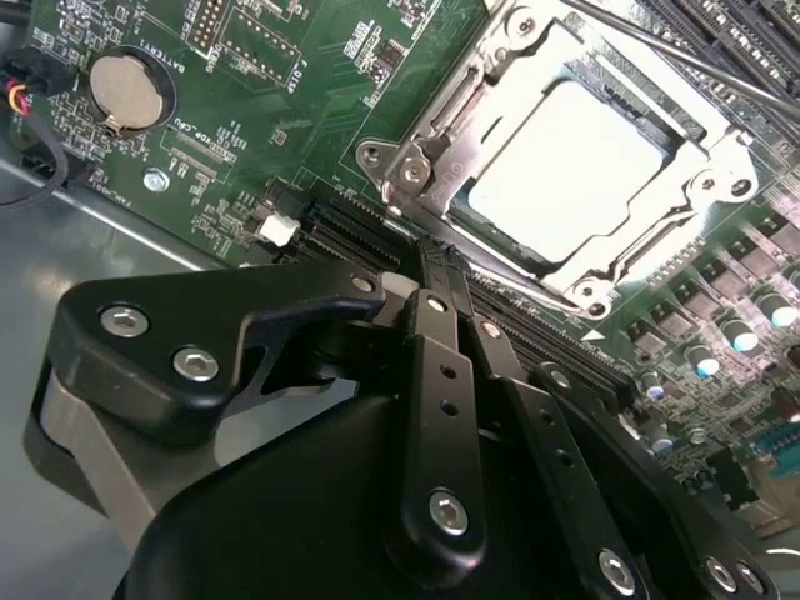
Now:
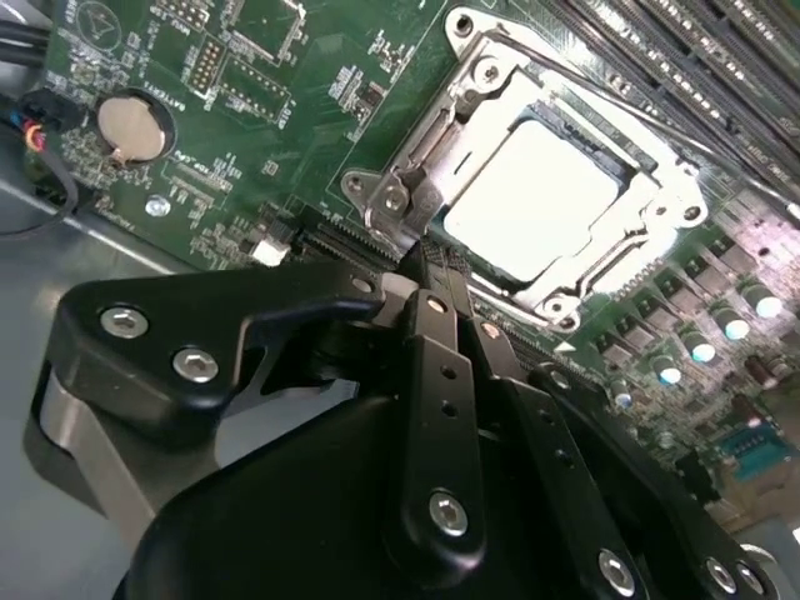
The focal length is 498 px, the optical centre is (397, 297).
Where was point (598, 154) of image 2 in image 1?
[640, 120]
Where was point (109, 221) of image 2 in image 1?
[103, 196]
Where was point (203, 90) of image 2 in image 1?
[204, 49]
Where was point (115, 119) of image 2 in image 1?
[108, 81]
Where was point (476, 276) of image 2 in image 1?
[502, 257]
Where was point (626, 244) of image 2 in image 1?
[667, 222]
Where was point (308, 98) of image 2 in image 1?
[320, 57]
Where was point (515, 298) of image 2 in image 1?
[543, 281]
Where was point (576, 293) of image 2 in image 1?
[609, 276]
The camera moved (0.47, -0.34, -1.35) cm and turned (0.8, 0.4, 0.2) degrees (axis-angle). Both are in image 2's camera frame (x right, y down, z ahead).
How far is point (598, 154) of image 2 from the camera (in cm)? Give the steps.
Same point in image 1: (640, 120)
Lens distortion: small
Corrected for the turn = (640, 120) rotated by (-0.8, -0.4, -0.2) degrees = (634, 128)
Shift in x = 634 - 598 = 36 px
Pixels from centre = 634 - 397 = 237 px
Depth = (focal length * move right - pixels from centre * move ahead) / shift = (498 * 0.47 - 237 * (-1.35)) / 36 = (234.06 - (-319.95)) / 36 = 554.01 / 36 = 15.4 cm
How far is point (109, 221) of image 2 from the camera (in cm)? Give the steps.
Same point in image 1: (103, 196)
Lens distortion: small
Corrected for the turn = (103, 196) rotated by (-0.8, -0.4, -0.2) degrees = (99, 204)
Shift in y = 204 - 221 = -17 px
Pixels from centre = 204 - 297 = -93 px
Depth = (focal length * move down - pixels from centre * move ahead) / shift = (498 * (-0.34) - (-93) * (-1.35)) / (-17) = (-169.32 - 125.55) / (-17) = -294.87 / (-17) = 17.3 cm
